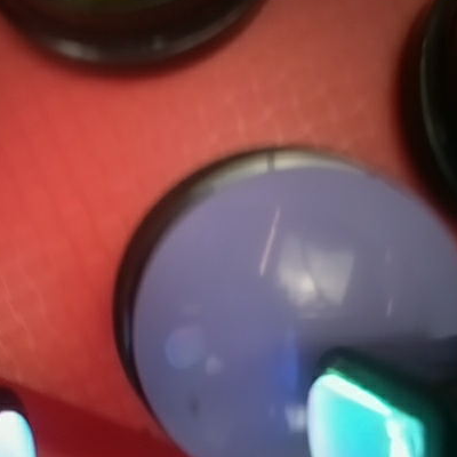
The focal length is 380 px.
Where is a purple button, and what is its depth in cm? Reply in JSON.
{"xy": [290, 255], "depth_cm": 7.0}
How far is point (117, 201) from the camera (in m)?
0.105
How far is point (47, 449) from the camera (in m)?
0.100
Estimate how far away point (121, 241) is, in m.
0.106
